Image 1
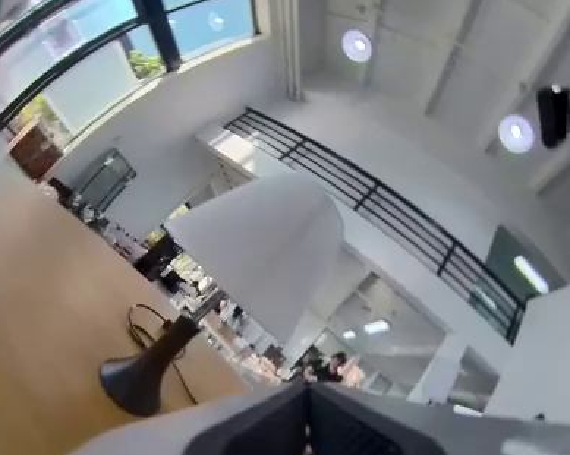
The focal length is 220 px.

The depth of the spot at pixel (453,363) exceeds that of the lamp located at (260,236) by 1.2 m.
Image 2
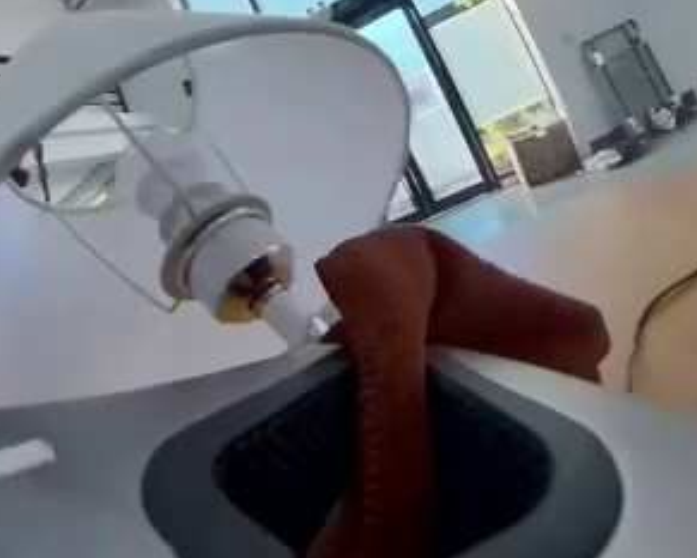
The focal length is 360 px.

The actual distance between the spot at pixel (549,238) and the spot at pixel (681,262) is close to 0.2 m.
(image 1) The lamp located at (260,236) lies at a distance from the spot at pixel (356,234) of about 2.7 m.
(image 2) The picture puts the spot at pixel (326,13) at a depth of 3.1 m.
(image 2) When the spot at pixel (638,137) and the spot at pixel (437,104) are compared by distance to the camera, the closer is the spot at pixel (638,137).
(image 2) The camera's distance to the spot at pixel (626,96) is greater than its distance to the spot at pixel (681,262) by 2.1 m.
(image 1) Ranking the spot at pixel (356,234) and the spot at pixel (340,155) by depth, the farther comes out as the spot at pixel (340,155).
